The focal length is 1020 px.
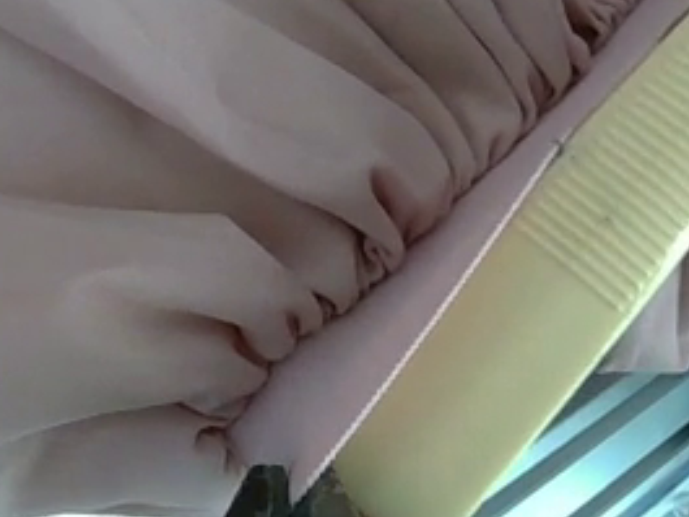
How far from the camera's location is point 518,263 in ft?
0.579

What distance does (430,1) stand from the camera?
247mm

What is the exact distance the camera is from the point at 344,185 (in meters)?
0.232

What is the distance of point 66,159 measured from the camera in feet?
0.725

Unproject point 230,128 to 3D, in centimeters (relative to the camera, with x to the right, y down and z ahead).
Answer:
(-2.5, -2.8, 22.4)

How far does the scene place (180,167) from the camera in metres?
0.231

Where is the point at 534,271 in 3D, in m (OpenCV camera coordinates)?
(0.032, 0.002, 0.176)

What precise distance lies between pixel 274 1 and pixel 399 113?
0.127 ft

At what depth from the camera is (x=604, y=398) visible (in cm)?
40.4

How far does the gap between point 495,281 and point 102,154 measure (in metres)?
0.097

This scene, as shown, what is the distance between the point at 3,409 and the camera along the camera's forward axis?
0.632ft

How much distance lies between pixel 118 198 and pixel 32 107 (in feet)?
0.086

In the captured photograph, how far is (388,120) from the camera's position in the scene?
0.788 feet

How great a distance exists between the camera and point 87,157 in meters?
0.223

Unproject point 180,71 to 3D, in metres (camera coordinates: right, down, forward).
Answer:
(-0.036, -0.040, 0.221)
